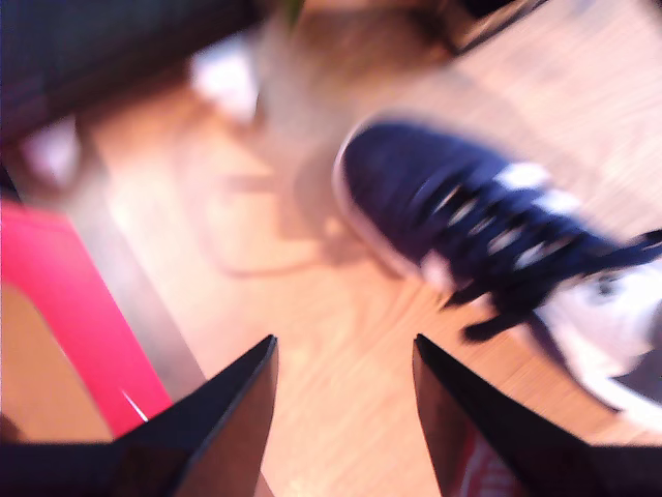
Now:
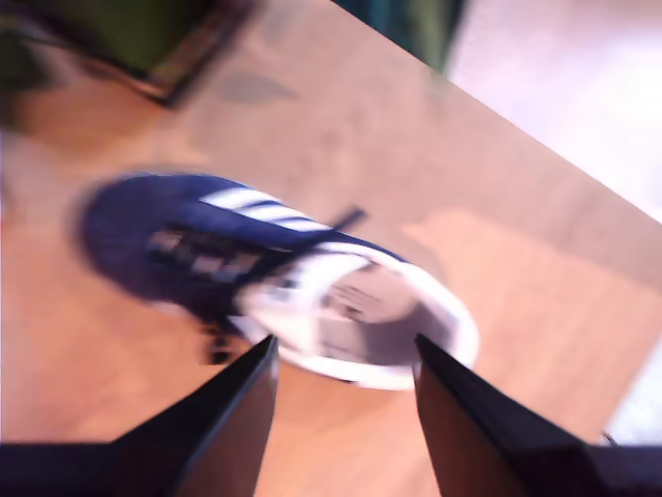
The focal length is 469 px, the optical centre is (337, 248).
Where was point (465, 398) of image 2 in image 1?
on the gripper
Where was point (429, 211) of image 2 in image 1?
out of view
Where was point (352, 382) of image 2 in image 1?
[616, 411]
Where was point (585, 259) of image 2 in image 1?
out of view
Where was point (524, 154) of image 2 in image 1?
out of view
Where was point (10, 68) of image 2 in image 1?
out of view
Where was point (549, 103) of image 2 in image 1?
out of view
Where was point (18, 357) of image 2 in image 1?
[229, 261]
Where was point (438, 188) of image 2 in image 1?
out of view
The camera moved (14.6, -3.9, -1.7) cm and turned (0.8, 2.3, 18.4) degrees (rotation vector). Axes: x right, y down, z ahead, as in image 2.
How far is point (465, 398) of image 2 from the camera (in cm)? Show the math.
Same point in image 1: it moves with the camera, so can't triangulate
Depth by eye ≈ 9.4 cm
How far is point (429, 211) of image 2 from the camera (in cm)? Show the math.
Same point in image 1: out of view, so can't triangulate
Depth by eye ≈ 35.0 cm
